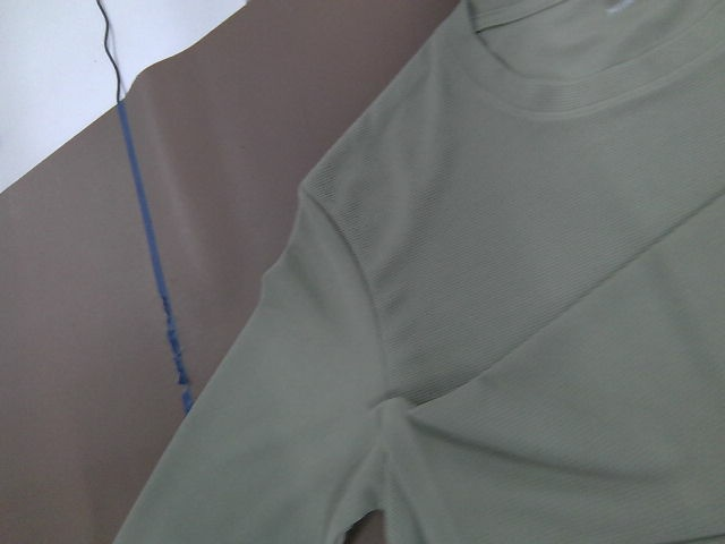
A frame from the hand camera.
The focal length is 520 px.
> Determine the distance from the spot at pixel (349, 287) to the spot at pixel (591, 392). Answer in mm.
172
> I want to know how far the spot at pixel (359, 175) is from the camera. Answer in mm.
382
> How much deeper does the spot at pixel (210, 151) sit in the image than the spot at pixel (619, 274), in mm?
151
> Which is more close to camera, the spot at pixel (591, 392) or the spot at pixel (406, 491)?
spot at pixel (591, 392)
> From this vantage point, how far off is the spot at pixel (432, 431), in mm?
341
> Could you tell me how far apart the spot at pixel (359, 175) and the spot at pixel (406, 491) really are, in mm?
221
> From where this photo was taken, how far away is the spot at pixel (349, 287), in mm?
379
